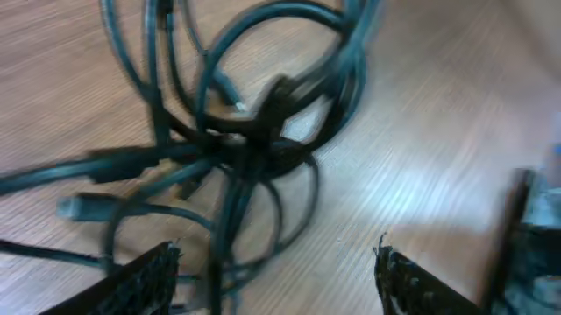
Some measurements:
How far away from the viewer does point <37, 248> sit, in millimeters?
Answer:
The camera is 166 mm from point <37, 248>.
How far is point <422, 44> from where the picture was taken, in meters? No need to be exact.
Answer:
Close to 0.41 m.
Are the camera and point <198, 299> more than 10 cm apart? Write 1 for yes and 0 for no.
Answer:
1
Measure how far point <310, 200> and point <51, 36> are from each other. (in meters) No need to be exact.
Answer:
About 0.23 m, straight-line.
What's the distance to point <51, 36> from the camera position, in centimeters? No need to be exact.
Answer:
It's roughly 20 cm from the lens.
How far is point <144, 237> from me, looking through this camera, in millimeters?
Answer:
That's 193 mm.
